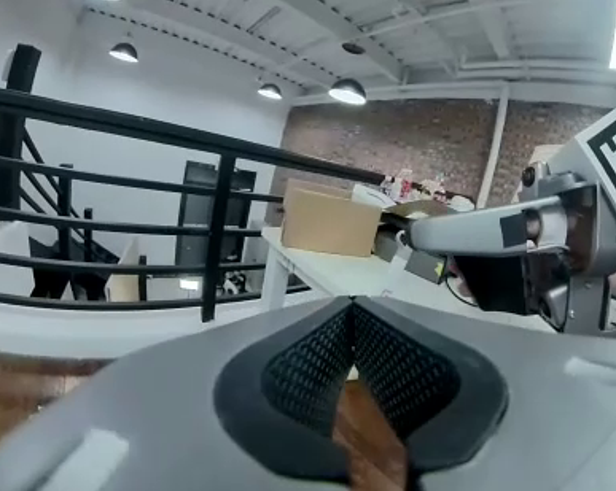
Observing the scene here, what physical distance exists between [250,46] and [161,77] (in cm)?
233.3

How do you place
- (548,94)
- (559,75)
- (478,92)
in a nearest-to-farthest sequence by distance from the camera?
(559,75), (548,94), (478,92)

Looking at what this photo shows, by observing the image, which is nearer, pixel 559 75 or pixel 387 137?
pixel 559 75

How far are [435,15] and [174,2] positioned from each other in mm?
3999

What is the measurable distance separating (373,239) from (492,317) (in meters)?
0.32

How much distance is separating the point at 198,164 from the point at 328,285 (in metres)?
6.28

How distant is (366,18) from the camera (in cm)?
211.8

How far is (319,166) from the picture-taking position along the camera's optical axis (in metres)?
1.18

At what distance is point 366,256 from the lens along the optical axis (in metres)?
0.60

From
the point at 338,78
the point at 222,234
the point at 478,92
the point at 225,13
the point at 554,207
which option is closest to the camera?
the point at 554,207

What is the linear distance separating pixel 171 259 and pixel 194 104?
12.808 ft

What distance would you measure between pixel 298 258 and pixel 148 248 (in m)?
6.33

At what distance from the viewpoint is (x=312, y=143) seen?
5.42 m

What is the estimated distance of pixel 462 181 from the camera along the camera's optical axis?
9.101 feet

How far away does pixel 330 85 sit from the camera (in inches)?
177.97

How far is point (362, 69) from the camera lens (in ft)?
12.29

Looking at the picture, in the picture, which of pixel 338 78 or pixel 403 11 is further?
pixel 338 78

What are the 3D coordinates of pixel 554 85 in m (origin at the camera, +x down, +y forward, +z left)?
(-1.741, 1.512, -2.942)

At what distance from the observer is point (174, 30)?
353.8 cm

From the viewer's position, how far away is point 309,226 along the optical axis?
1.820 ft

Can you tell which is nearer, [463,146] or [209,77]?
[463,146]

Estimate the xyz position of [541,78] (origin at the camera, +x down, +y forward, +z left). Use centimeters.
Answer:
(-188.1, 160.5, -285.7)

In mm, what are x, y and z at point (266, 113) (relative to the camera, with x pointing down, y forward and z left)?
(-3472, 5805, 1215)
